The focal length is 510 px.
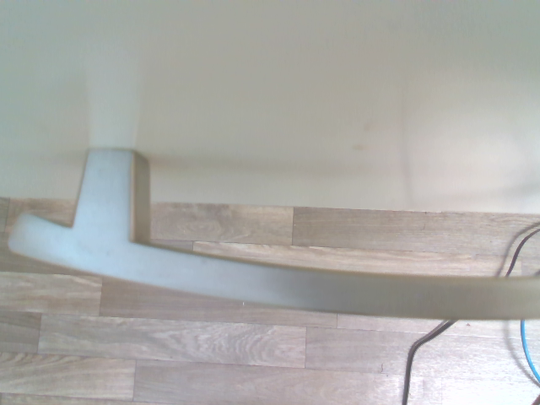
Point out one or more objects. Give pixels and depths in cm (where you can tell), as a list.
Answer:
- plank floor (211,345): 83.4 cm
- curved silver handle (253,283)

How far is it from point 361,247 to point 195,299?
11.29 inches

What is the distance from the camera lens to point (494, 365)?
2.660ft

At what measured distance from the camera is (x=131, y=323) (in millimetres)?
844

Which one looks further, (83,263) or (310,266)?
(310,266)

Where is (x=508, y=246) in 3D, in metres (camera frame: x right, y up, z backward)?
(0.381, -0.077, -0.832)

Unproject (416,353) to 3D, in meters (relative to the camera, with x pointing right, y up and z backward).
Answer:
(0.230, -0.246, -0.818)

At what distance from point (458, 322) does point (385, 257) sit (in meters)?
0.151

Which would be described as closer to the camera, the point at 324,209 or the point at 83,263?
the point at 83,263

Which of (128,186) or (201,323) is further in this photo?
(201,323)

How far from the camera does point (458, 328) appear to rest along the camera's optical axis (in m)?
0.820

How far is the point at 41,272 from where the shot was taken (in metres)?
0.862

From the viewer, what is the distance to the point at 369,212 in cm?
84.5

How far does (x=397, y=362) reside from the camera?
0.818m

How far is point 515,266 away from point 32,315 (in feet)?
2.594

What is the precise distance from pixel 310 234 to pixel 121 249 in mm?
762

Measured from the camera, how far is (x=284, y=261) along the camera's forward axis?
846mm

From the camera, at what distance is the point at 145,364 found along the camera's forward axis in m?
0.835
